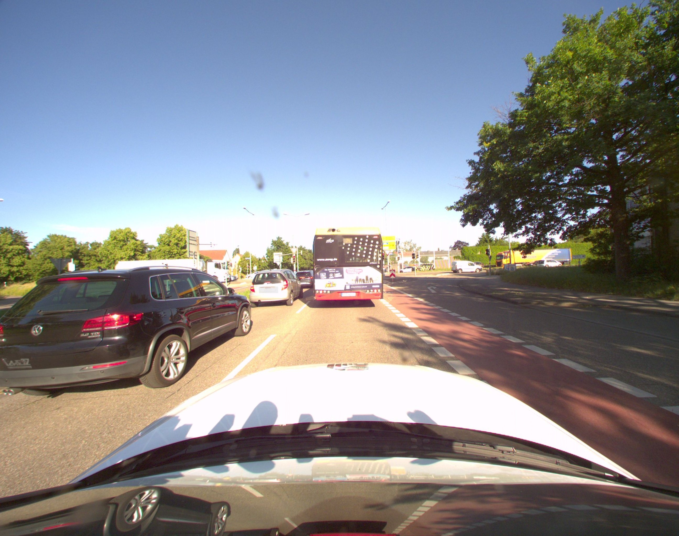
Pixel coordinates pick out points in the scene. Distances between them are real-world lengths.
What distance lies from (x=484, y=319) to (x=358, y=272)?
4.20m

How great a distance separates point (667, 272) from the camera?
38.2ft

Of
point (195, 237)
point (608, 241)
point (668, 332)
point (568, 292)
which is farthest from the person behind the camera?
point (195, 237)

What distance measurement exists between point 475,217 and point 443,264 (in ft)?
175

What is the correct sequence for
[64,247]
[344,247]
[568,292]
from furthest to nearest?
1. [64,247]
2. [568,292]
3. [344,247]

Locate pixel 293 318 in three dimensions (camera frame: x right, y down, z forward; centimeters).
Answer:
(-159, 160, 789)

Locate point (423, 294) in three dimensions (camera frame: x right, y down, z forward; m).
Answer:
(4.29, 1.52, 13.76)

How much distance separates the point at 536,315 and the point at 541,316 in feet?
0.41

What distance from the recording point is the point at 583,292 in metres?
11.0

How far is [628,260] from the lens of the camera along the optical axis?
36.6ft

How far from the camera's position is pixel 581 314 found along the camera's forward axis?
761cm

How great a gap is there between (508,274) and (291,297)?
18.4 m

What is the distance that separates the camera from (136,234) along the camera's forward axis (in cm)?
5942

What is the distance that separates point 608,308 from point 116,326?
1217cm

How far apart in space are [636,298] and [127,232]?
7508cm

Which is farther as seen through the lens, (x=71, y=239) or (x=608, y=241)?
(x=71, y=239)

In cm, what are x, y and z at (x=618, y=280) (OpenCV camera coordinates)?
(1211, 60, 1121)

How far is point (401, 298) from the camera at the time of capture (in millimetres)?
12542

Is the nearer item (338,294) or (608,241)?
(338,294)

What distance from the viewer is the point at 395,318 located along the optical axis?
766cm

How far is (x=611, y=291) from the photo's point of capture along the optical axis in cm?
1047

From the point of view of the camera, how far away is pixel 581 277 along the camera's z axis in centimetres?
1260

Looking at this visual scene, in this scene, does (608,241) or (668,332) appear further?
(608,241)
